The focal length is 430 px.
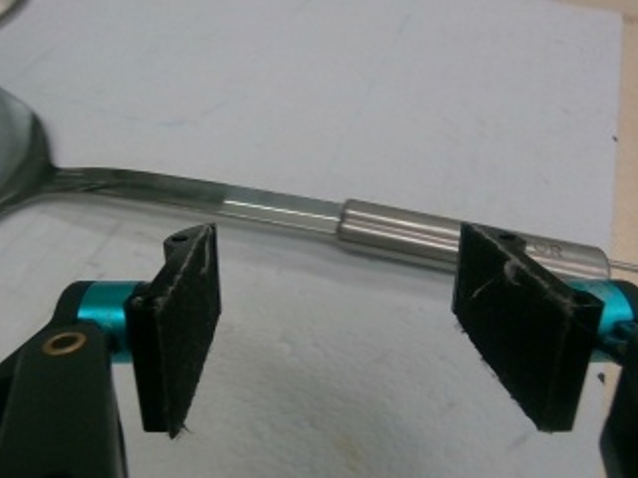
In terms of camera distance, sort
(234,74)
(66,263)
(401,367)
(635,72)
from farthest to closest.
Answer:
1. (635,72)
2. (234,74)
3. (66,263)
4. (401,367)

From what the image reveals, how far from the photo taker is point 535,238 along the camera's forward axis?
0.571ft

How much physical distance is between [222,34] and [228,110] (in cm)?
7.6

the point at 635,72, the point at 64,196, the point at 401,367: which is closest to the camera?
the point at 401,367

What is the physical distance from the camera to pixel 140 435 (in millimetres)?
136

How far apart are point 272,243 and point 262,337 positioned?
4.2 centimetres

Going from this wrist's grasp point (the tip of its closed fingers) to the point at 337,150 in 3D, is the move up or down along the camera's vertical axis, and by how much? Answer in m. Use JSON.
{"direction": "up", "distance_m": 0.050}

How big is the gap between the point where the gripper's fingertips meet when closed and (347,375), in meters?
0.06

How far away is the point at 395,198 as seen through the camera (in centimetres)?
19.8

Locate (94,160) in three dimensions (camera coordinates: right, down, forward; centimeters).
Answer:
(-11.3, -4.0, 21.2)

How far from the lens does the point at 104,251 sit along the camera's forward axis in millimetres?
180

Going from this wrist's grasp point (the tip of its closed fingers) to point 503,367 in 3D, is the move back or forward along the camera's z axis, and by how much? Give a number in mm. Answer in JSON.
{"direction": "back", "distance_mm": 26}

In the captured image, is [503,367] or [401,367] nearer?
[503,367]

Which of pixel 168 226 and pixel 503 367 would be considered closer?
pixel 503 367

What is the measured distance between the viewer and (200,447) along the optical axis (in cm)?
13.8

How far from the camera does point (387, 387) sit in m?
0.15

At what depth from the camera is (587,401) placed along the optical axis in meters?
0.14

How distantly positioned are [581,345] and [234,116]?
0.20 meters

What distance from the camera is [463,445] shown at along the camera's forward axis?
0.459 feet

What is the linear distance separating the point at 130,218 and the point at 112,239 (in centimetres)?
1.3

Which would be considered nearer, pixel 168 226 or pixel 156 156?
pixel 168 226

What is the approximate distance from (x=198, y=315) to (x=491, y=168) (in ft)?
0.55

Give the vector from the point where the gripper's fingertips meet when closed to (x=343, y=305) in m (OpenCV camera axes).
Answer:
(0.007, 0.019, 0.054)

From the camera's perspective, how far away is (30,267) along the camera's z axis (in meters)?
0.18

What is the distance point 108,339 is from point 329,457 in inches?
3.67

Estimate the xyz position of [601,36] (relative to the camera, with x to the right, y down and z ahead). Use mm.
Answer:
(169, -122, 269)

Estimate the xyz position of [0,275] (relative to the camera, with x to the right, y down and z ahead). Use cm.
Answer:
(-13.4, 1.6, 17.3)
